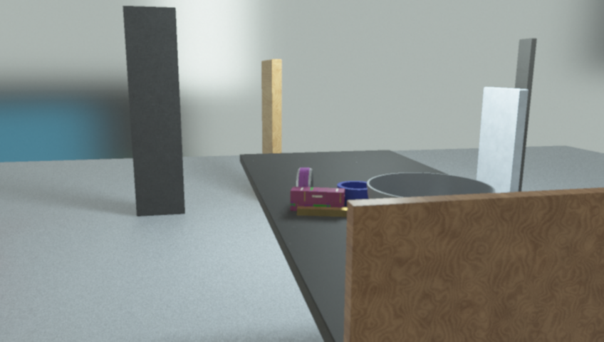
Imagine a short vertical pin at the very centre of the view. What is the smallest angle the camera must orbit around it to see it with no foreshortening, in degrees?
12
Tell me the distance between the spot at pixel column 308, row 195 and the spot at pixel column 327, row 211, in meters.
0.06
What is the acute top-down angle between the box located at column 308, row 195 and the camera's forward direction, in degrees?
82
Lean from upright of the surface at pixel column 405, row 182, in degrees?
8
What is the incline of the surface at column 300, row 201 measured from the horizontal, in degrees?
90
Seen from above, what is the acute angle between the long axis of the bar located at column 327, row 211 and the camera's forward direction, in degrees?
85
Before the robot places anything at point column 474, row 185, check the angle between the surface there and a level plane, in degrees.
85
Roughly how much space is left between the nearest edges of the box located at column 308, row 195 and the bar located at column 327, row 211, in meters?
0.01
